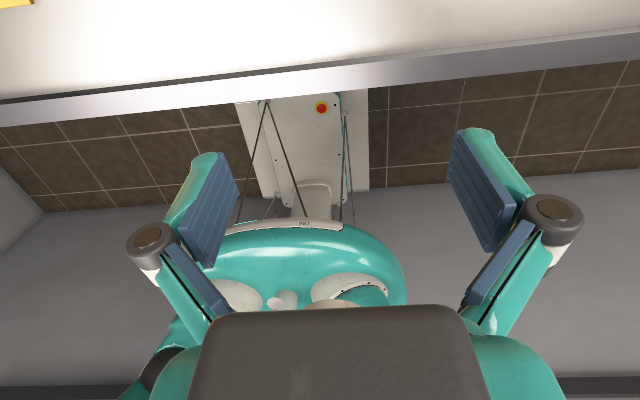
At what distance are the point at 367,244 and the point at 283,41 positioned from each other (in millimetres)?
397

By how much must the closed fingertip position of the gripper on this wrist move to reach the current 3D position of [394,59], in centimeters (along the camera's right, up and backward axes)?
(8.0, 15.0, -22.4)

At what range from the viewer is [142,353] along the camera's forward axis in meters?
1.041

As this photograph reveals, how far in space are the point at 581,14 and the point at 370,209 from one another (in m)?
1.146

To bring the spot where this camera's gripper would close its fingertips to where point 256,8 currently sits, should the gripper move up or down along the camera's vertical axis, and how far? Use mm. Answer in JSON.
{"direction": "up", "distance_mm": 204}

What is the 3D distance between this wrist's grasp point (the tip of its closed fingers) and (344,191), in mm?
1191

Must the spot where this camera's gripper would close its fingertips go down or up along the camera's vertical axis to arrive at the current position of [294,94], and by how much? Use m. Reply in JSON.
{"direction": "up", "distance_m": 0.118}

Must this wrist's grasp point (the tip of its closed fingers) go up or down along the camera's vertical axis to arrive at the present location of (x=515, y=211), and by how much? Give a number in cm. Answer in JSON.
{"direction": "down", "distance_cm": 2.0}

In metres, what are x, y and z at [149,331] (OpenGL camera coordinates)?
(-0.618, -0.477, -1.101)

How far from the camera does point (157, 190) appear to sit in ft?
5.344

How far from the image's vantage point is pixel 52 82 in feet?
1.349

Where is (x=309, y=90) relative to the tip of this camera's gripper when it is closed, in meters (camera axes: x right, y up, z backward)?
(-0.021, 0.122, -0.249)

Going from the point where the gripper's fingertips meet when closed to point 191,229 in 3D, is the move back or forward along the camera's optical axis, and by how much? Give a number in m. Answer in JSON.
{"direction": "back", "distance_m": 0.034}

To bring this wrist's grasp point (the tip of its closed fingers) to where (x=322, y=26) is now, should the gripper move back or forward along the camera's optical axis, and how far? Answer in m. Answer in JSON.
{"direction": "forward", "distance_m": 0.225}

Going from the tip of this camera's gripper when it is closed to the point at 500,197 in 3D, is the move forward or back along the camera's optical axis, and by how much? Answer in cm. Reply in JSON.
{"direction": "back", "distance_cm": 4.2}

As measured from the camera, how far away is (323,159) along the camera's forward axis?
48.01 inches

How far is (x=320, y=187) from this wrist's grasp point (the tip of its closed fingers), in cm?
111.3

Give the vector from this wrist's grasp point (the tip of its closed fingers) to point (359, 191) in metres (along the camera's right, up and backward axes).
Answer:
(0.180, 0.024, -1.313)

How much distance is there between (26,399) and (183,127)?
3.560 ft

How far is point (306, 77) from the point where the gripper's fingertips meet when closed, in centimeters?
27.5
